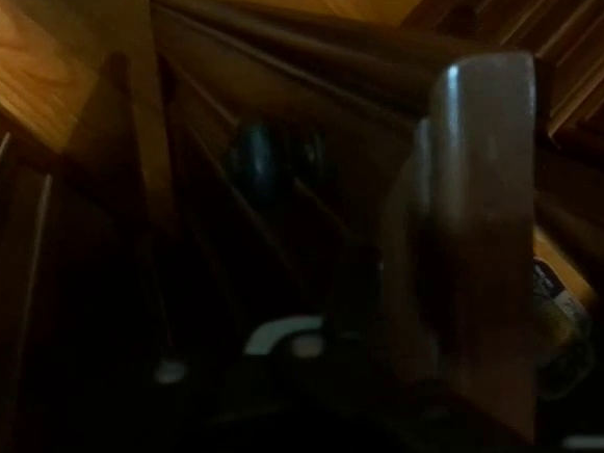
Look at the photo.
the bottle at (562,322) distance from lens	57 cm
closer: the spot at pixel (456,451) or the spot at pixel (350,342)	the spot at pixel (456,451)
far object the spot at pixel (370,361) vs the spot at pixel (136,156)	the spot at pixel (136,156)
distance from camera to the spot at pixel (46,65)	99 cm
